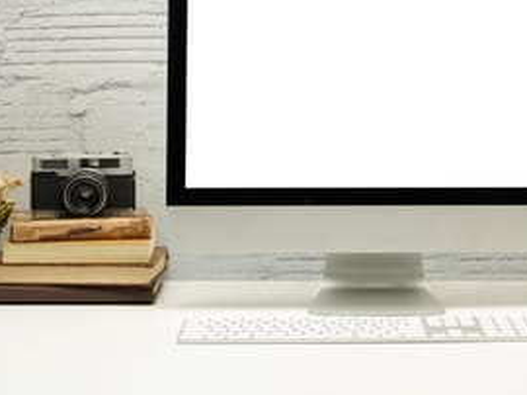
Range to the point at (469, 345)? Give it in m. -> 1.76
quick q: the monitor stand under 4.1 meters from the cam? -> Yes
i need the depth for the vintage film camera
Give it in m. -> 2.00
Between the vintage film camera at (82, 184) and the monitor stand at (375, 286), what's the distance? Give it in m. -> 0.39
